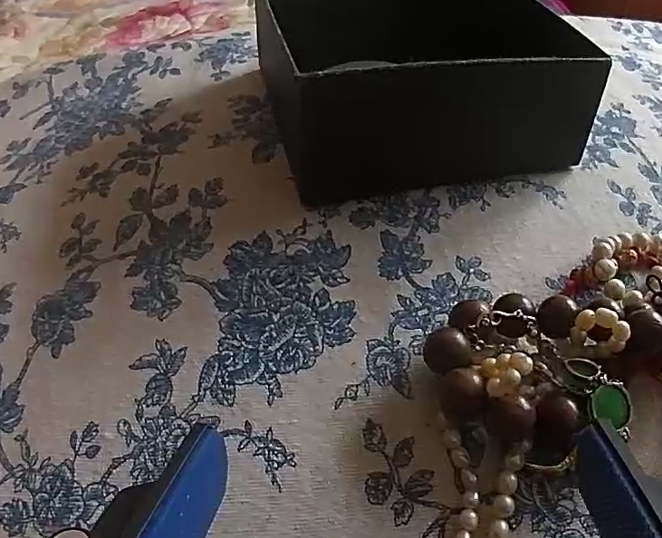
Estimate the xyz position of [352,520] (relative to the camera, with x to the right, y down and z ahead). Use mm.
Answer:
(4, 64, 133)

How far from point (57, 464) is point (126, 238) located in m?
0.093

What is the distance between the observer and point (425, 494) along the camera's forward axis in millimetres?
137

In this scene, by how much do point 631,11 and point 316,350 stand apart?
1758 mm

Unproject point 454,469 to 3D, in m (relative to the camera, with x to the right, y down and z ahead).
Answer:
(0.032, 0.054, 0.141)

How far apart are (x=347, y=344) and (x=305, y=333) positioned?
0.014 metres

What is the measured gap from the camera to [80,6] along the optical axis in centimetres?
116.2

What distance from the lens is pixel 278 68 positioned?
0.214 meters

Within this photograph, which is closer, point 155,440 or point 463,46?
point 155,440

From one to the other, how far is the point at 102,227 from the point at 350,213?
0.099m

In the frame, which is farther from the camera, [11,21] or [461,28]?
[11,21]

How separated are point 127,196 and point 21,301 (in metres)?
0.064

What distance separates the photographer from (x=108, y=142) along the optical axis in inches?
9.92

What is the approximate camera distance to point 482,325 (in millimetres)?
153

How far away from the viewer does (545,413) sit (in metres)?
0.135

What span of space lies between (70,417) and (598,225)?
20.6 cm

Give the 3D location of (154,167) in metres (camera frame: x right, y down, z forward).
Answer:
(-0.079, -0.045, 0.236)

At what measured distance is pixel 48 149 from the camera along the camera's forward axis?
0.252 metres

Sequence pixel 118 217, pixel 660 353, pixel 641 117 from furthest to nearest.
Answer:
pixel 641 117 → pixel 118 217 → pixel 660 353

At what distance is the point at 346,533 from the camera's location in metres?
0.131

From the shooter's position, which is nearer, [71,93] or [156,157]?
[156,157]

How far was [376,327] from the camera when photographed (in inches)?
6.89

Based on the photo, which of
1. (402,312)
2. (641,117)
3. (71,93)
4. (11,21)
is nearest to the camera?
(402,312)
